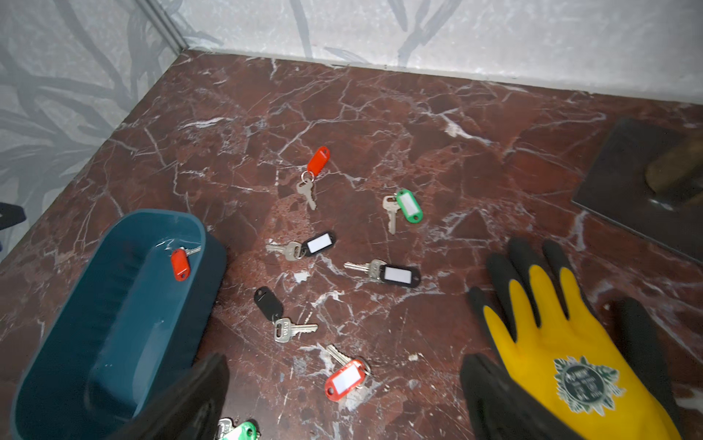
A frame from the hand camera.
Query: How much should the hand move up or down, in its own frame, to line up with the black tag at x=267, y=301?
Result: down: 0.137 m
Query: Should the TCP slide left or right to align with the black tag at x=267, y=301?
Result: left
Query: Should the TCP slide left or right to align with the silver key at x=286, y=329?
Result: left
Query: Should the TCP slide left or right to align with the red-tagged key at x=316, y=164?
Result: left
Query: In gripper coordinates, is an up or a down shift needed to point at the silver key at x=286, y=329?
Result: down
